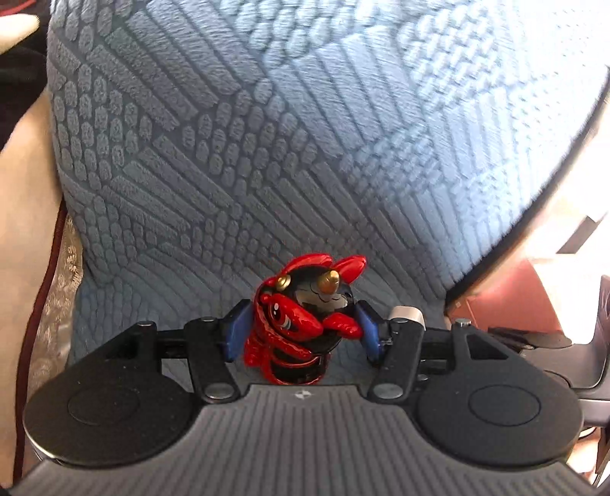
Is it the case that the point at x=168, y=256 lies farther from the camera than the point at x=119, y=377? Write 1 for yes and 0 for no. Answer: 1
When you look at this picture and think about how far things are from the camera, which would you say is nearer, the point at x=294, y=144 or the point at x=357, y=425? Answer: the point at x=357, y=425
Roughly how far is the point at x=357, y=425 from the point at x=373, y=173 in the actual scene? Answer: 14.9 centimeters
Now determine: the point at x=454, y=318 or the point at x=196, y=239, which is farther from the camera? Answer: the point at x=454, y=318
